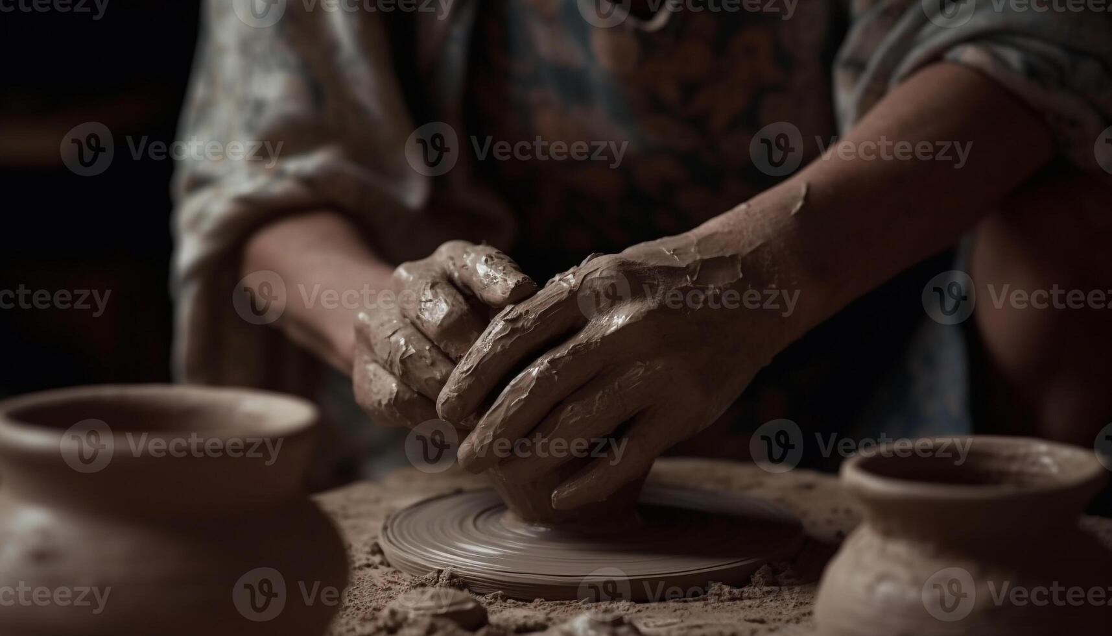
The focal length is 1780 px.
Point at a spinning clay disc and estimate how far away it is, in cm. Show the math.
Pixel: (597, 553)
Edges: (384, 549), (801, 539)
Apparent span = √((801 - 384)² + (549 - 539)²) = 417 px
Physical span ≈ 23.2 cm
Distance = focal length · physical span / apparent span = 1780 · 23.2 / 417 = 99.0 cm
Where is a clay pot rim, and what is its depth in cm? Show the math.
Pixel: (976, 491)
Edges: (841, 478), (1103, 469)
Apparent span = √((1103 - 841)² + (478 - 469)²) = 262 px
Physical span ≈ 11.4 cm
Distance = focal length · physical span / apparent span = 1780 · 11.4 / 262 = 77.5 cm
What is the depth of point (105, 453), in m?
0.779
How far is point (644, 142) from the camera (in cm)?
126.5
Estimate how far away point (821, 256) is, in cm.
101.3
